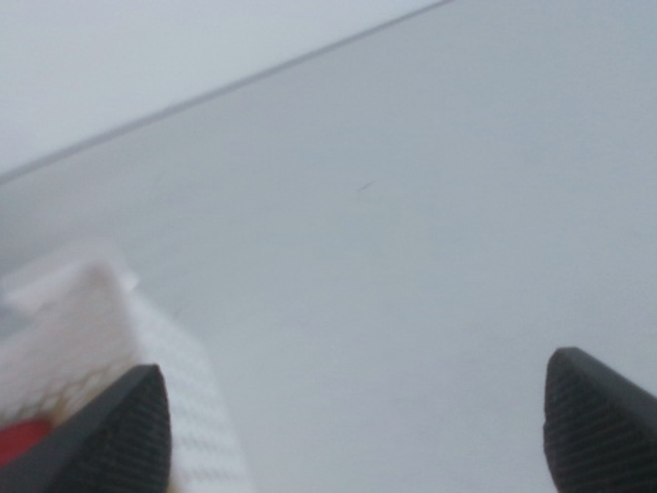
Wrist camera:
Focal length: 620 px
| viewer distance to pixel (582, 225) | 15 inches |
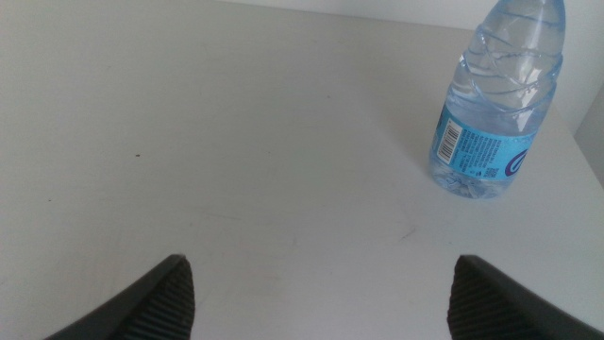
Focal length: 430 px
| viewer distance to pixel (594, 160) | 23 inches |
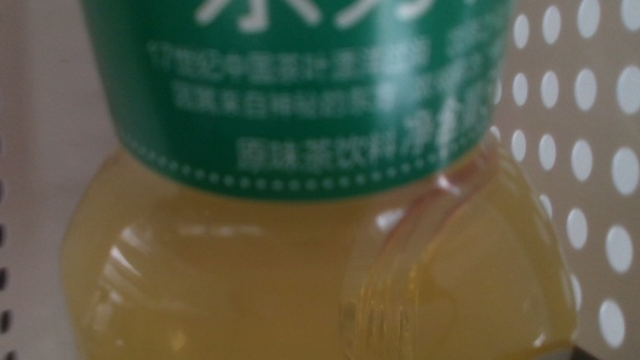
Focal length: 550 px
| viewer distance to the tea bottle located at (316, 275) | 10 inches |
